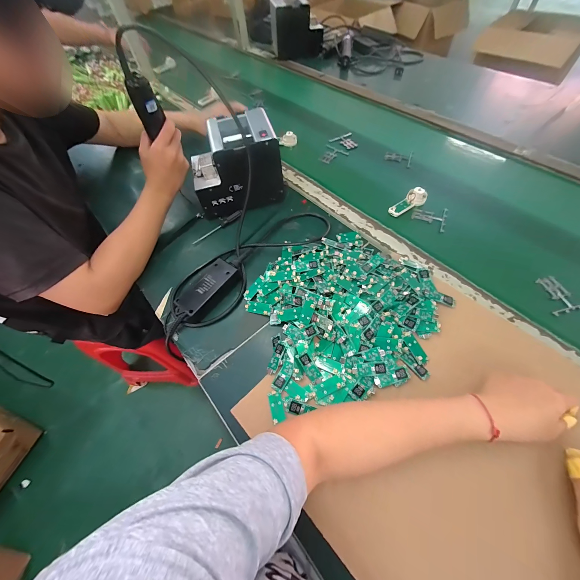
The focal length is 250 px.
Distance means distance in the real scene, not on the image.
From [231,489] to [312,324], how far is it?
240mm

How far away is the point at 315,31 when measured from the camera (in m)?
0.931

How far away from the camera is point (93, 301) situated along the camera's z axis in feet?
1.439

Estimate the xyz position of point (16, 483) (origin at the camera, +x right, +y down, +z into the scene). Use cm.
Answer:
(-101.5, 71.8, 93.9)

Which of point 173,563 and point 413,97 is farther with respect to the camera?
point 413,97

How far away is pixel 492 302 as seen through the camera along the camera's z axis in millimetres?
419

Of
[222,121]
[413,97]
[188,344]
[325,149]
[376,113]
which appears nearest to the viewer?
[188,344]

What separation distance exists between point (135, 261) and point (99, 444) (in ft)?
3.134

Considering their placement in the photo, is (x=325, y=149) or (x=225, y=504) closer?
(x=225, y=504)

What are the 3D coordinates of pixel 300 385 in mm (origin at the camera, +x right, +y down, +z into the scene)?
(16, 142, 379)

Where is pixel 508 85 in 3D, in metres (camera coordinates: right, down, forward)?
(0.675, -0.631, 0.782)

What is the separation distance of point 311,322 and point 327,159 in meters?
0.469

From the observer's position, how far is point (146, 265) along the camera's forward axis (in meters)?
0.511

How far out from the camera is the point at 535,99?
2.479 ft

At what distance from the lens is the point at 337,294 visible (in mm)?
415

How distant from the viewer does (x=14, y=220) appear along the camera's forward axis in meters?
0.344

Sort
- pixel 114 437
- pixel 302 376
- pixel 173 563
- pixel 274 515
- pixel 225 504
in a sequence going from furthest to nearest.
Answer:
pixel 114 437 > pixel 302 376 > pixel 274 515 > pixel 225 504 > pixel 173 563

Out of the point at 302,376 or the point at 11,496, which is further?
the point at 11,496

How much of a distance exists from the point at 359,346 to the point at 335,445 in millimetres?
141

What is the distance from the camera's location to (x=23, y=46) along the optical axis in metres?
0.355

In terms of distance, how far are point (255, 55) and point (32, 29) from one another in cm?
90.2

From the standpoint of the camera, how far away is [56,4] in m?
0.331

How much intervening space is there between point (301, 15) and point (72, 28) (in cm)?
74.6
